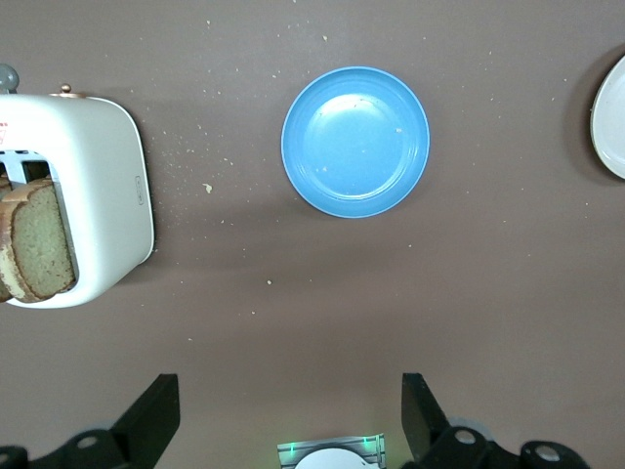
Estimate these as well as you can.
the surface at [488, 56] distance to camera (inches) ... 19.6
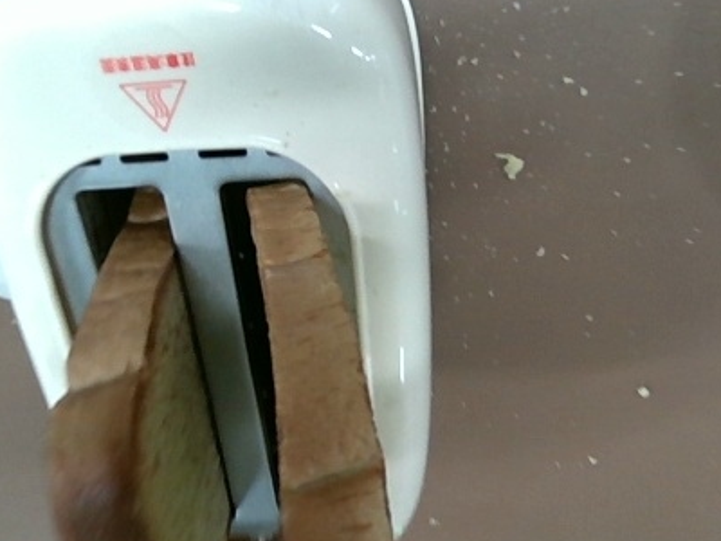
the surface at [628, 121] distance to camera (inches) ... 13.5
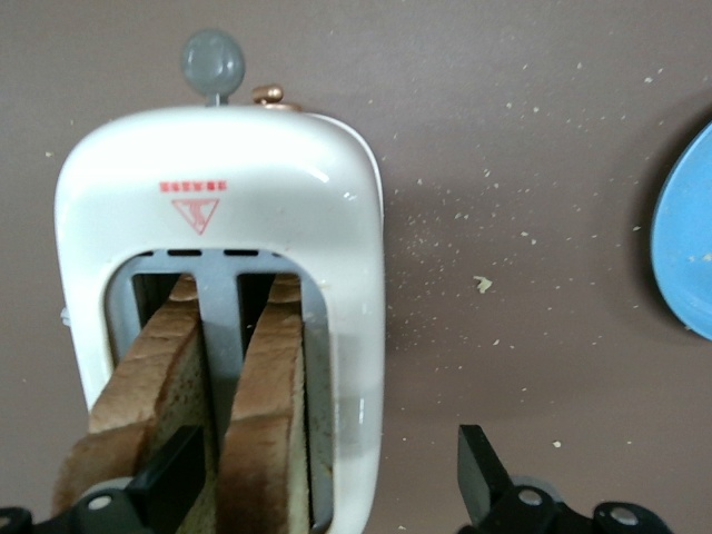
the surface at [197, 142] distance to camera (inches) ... 5.9
